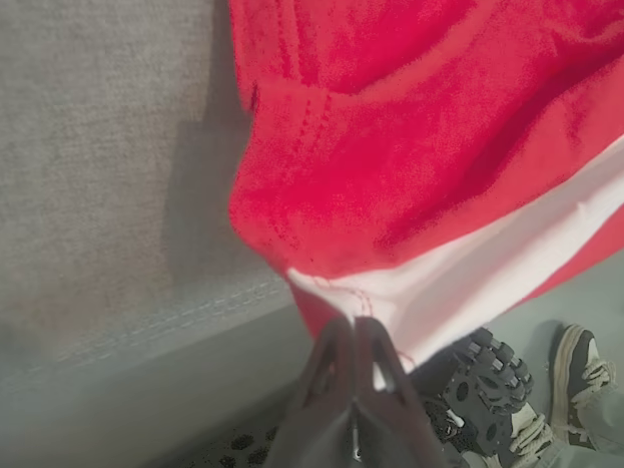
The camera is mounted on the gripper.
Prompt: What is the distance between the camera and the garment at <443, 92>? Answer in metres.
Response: about 0.184m

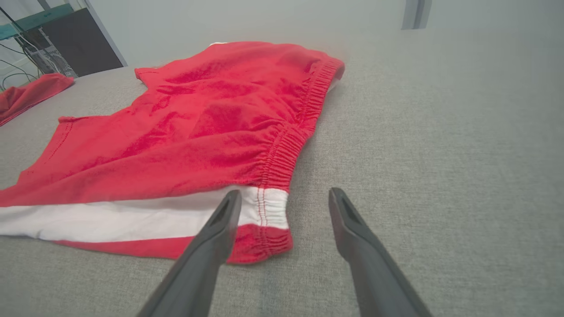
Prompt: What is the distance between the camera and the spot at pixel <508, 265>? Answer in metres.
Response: about 0.096m

